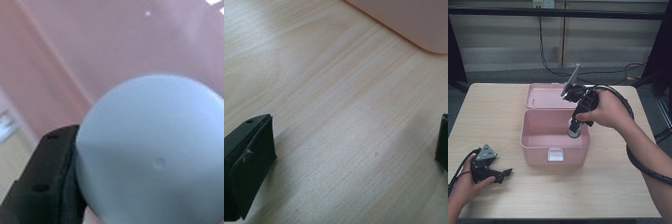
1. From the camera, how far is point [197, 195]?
8.9 cm
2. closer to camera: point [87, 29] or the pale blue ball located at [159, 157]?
The pale blue ball located at [159, 157]
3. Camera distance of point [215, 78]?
27.2 cm
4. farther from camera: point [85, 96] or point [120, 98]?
Point [85, 96]
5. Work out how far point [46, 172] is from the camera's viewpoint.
8.1 cm
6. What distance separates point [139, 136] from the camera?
9.0 cm
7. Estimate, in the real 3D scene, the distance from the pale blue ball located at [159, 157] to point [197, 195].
1.2 cm
